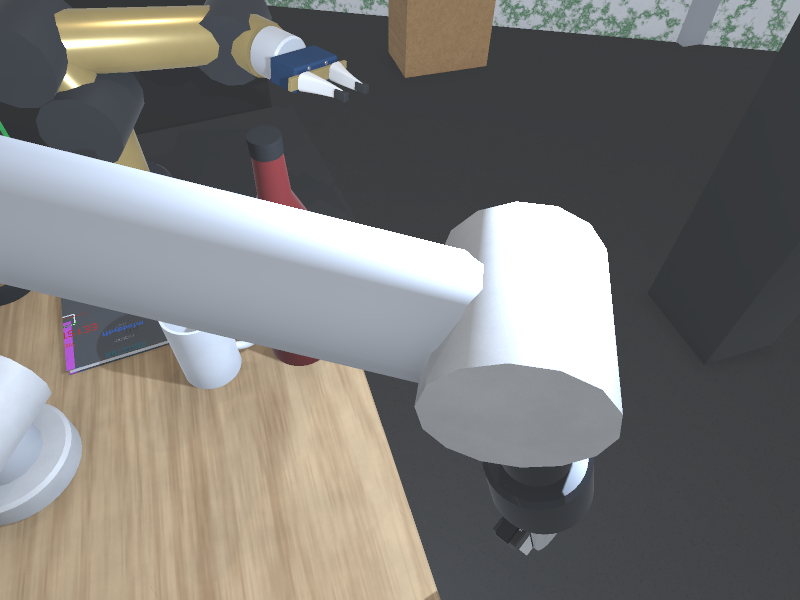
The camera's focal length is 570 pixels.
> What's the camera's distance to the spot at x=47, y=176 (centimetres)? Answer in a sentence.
The camera sees the spot at x=47, y=176 at a depth of 26.2cm.
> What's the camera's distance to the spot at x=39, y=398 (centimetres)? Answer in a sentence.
The camera sees the spot at x=39, y=398 at a depth of 55.2cm.
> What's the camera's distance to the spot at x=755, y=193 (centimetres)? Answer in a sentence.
The camera sees the spot at x=755, y=193 at a depth of 142.4cm.
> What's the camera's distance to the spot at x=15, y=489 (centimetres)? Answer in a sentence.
The camera sees the spot at x=15, y=489 at a depth of 55.6cm.
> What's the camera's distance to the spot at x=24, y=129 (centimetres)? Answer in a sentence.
The camera sees the spot at x=24, y=129 at a depth of 114.3cm.
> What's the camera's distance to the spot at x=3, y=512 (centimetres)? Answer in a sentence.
The camera sees the spot at x=3, y=512 at a depth of 54.6cm.
